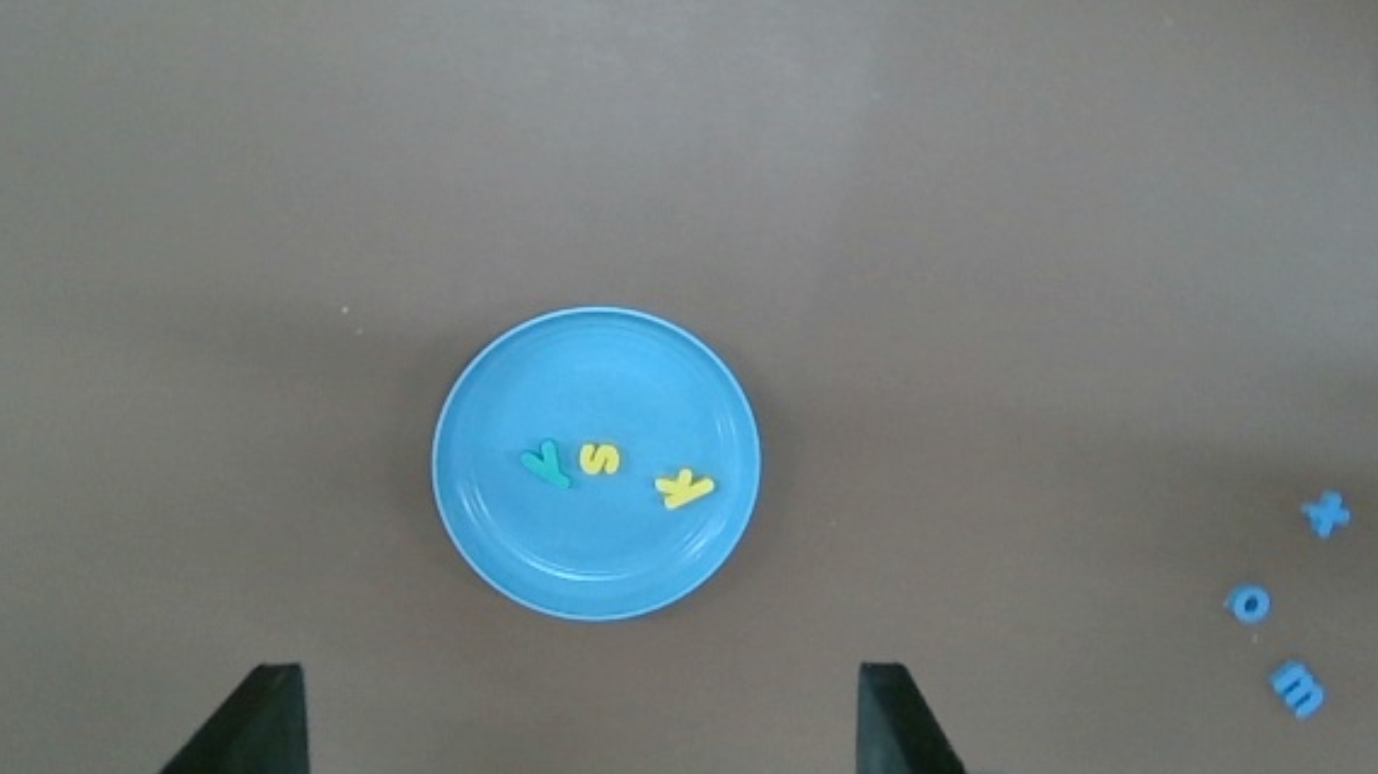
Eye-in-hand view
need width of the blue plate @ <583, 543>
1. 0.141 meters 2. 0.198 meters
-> 2
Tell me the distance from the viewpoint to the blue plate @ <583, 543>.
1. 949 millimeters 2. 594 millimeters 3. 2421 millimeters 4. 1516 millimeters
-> 2
